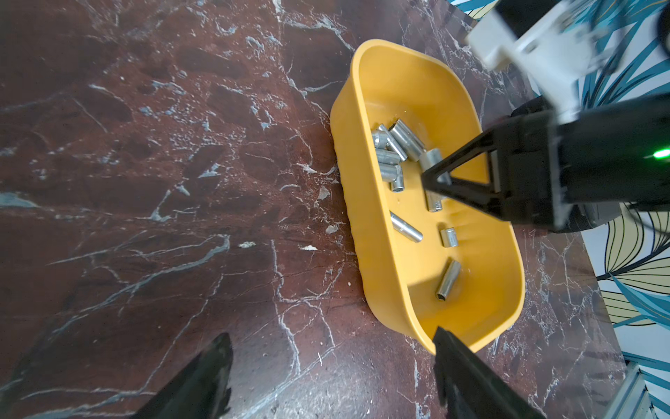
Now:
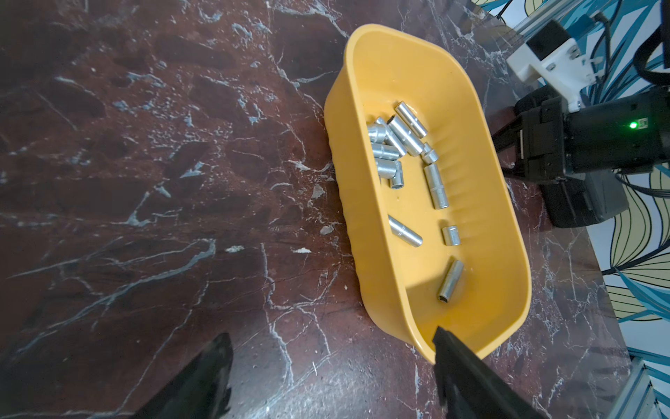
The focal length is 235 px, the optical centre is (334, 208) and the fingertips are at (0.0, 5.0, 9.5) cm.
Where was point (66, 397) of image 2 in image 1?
[95, 375]
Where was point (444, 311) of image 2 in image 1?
[442, 309]
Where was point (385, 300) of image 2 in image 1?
[387, 295]
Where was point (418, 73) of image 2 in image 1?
[418, 84]
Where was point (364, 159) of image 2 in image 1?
[368, 163]
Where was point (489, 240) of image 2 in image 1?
[485, 242]
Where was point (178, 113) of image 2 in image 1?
[197, 118]
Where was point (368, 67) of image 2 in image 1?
[372, 79]
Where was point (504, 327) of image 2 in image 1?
[498, 323]
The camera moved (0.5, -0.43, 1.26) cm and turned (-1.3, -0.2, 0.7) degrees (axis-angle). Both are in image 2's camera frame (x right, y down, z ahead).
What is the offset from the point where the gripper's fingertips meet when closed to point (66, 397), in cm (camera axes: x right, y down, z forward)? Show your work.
Same point in image 1: (95, 375)
Lens distortion: small
With the camera's turn undone = (95, 375) rotated by (1.3, 0.2, -0.7) degrees = (102, 369)
Parallax in x = 102 - 66 = 36 px
Pixels from centre = 102 - 334 = -232 px
Depth = (focal length · move right - pixels from centre · move ahead) / parallax = (235 · 0.5 - (-232) · 1.26) / 36 = (117.5 - (-292.32)) / 36 = 409.82 / 36 = 11.4 cm
Right of the camera ≈ -13.1 cm
Down from the camera ≈ 8.6 cm
Offset = (right, down, depth) - fingertips = (-13.1, 8.6, 11.4) - (0.0, 5.0, 9.5) = (-13.1, 3.6, 1.9) cm
Between the fingers? no
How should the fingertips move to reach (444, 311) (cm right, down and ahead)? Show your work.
Same point in image 1: (442, 309)
Lens distortion: small
With the camera's turn undone = (442, 309) rotated by (1.3, 0.2, -0.7) degrees = (443, 302)
Parallax in y = 302 - 311 = -9 px, too small to triangulate
Depth by eye ≈ 22.8 cm
Right of the camera ≈ 10.7 cm
Down from the camera ≈ 9.4 cm
Offset = (right, down, depth) - fingertips = (10.7, 9.4, 22.8) - (0.0, 5.0, 9.5) = (10.7, 4.4, 13.3) cm
Between the fingers? no
